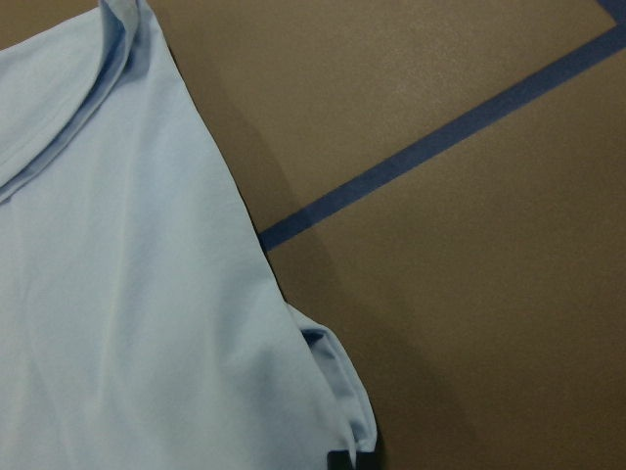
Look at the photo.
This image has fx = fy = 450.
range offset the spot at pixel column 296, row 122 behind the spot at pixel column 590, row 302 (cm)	6.2
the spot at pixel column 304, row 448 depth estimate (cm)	17.5
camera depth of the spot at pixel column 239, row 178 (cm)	22.2
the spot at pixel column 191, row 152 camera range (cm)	22.5
